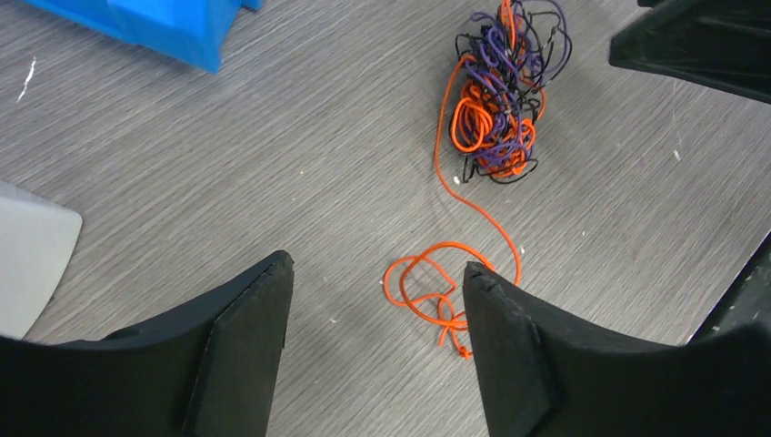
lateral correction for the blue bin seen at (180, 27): 86 millimeters to the left
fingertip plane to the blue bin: 91 millimeters
